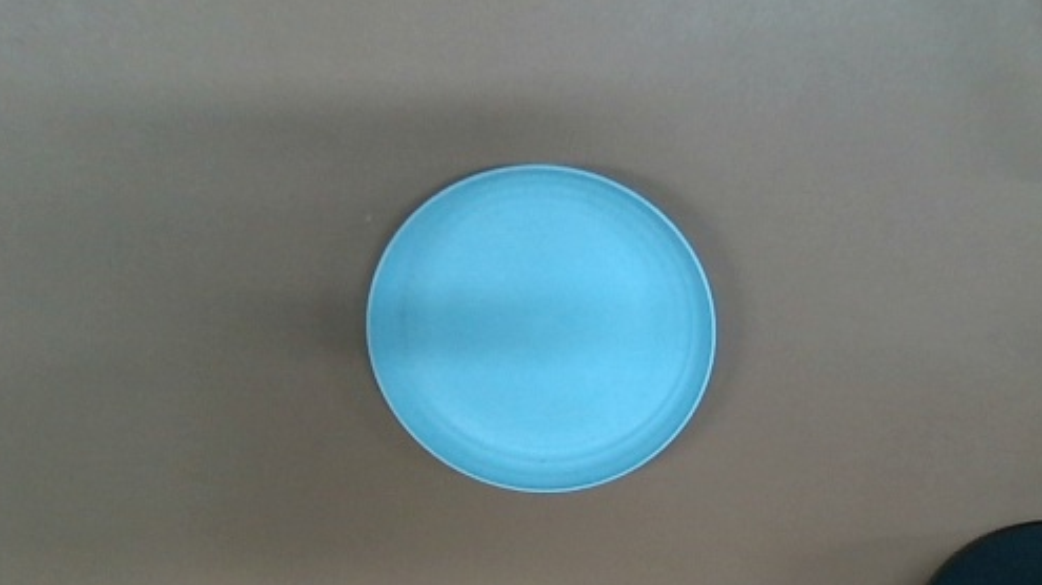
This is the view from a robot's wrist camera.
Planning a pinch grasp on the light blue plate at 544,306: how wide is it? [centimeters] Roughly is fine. About 20 cm
